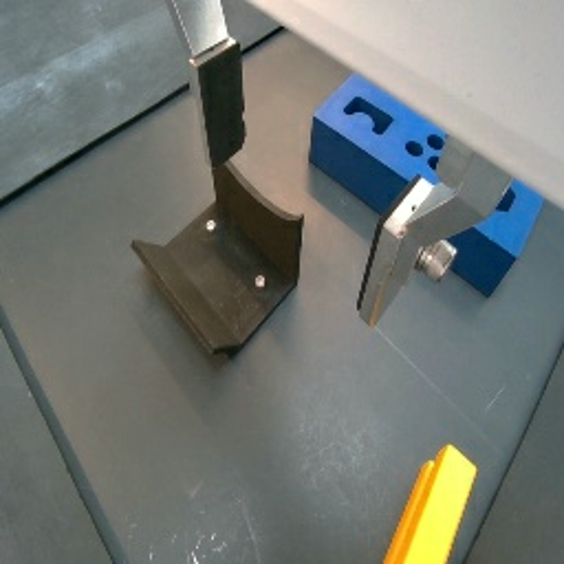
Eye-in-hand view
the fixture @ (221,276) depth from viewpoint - 34.0cm
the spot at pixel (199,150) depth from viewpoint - 43.1cm
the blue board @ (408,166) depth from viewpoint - 34.8cm
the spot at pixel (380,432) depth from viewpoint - 28.3cm
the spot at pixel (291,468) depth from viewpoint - 27.0cm
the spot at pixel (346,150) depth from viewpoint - 37.4cm
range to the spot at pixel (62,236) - 37.1cm
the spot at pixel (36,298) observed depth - 33.6cm
